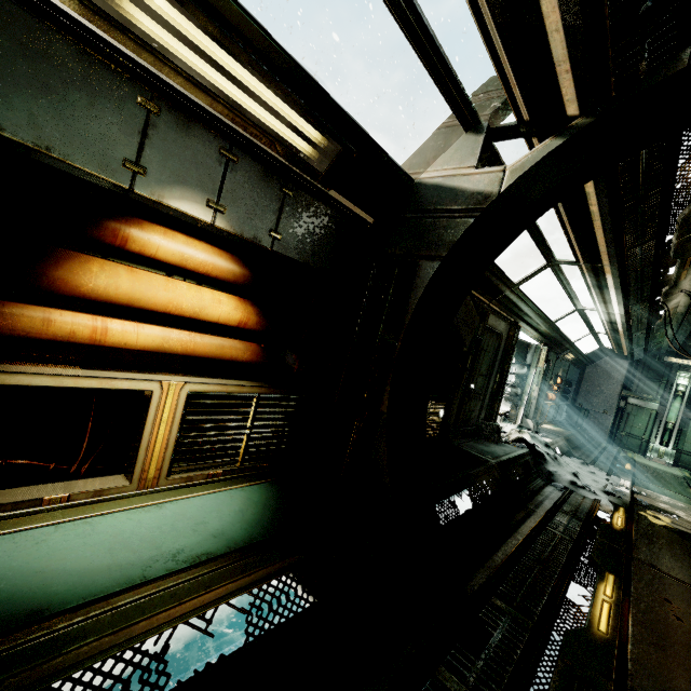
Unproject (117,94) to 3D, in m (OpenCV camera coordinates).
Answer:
(-1.28, -1.41, 1.94)

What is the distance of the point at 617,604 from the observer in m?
3.51

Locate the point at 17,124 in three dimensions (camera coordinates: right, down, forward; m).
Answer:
(-1.61, -1.08, 1.69)

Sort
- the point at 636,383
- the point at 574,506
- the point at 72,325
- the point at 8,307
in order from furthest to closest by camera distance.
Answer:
the point at 636,383 > the point at 574,506 > the point at 72,325 > the point at 8,307

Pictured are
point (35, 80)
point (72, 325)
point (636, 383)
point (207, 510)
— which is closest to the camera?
point (35, 80)

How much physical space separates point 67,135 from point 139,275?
816 millimetres

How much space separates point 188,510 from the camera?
253cm

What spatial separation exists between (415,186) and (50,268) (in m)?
2.97

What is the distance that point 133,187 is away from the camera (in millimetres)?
2094

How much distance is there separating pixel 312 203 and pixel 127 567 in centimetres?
290

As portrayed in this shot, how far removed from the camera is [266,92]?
87.7 inches

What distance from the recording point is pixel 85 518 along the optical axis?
7.15ft

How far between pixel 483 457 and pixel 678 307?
22.8 feet

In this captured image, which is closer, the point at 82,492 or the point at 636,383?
the point at 82,492

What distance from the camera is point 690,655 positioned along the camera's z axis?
3090 millimetres

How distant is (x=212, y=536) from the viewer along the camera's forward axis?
2326mm

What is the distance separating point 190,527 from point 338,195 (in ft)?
9.66

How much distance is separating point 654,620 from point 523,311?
5.38m

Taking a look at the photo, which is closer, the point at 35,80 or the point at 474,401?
the point at 35,80

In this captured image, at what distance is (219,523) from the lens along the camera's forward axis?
2.48 m

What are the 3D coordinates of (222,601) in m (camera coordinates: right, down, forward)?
(-0.71, 1.48, 1.99)

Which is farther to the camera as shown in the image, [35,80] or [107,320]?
[107,320]

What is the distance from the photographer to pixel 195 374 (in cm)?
288
